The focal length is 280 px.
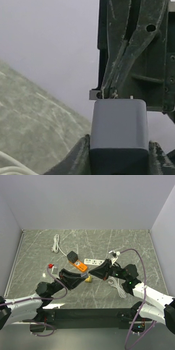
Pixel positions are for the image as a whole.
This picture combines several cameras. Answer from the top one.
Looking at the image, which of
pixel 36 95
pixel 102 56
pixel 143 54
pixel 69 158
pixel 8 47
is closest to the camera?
pixel 69 158

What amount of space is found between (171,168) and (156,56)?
0.461ft

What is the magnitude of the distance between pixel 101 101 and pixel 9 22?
71.5 centimetres

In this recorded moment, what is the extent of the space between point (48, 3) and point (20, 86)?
223 mm

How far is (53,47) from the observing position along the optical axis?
78.4cm

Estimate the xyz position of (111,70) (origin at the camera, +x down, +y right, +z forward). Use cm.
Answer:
(-1.1, 1.6, 18.0)

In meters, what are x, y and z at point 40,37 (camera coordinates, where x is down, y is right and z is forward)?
(-0.131, -0.119, 0.790)

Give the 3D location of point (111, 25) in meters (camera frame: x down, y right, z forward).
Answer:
(-0.048, 0.019, 0.224)

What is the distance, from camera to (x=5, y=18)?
80.9cm

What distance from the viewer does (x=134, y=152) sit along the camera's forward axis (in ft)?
0.404

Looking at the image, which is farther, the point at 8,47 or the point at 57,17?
the point at 8,47

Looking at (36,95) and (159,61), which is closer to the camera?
(159,61)

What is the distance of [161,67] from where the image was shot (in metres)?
0.225

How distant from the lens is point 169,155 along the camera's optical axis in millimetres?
476

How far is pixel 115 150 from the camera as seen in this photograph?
12.4 cm

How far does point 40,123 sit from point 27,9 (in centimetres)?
32.1

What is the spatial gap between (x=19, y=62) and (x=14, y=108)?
0.716ft

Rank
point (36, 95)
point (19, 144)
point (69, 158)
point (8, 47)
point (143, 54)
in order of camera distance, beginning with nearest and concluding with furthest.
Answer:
point (69, 158) < point (143, 54) < point (19, 144) < point (36, 95) < point (8, 47)

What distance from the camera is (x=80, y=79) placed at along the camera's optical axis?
0.781 meters

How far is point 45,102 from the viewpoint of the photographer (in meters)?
0.734

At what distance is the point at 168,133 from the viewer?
75.4 centimetres

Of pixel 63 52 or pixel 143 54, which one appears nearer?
pixel 143 54
